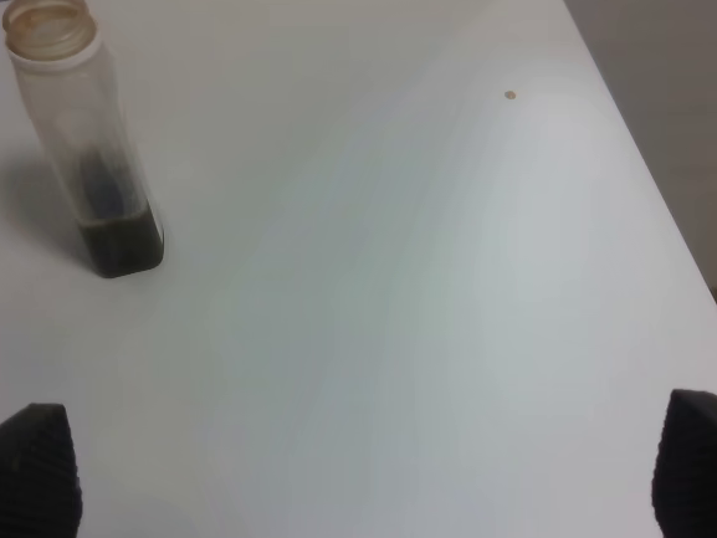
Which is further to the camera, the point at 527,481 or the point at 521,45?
the point at 521,45

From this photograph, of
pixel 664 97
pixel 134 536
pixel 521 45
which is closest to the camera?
pixel 134 536

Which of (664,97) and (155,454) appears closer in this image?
(155,454)

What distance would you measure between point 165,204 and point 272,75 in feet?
0.482

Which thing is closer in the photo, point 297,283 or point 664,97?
point 297,283

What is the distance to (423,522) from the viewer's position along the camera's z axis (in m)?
0.349

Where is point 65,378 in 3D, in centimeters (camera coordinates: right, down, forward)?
(-15.4, 5.7, 39.2)

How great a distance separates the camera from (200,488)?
14.02 inches

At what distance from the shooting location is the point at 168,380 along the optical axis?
393 millimetres

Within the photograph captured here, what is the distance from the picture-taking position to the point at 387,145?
51.6cm

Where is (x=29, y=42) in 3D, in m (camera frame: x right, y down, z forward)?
(-0.141, -0.097, 0.323)

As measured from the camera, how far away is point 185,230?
0.461m

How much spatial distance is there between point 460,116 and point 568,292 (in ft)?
0.540

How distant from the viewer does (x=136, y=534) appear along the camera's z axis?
13.43 inches

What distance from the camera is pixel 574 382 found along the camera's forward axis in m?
0.400

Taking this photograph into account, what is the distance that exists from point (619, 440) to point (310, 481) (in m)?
0.156

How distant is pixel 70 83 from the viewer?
33.3 cm

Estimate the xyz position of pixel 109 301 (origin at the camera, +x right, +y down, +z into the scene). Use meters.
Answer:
(-0.141, 0.018, 0.425)

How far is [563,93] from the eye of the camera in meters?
0.557

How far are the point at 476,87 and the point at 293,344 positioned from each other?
260mm

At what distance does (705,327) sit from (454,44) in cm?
29.2

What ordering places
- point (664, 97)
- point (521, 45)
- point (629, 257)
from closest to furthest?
point (629, 257) → point (521, 45) → point (664, 97)

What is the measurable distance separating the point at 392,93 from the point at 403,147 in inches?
2.25
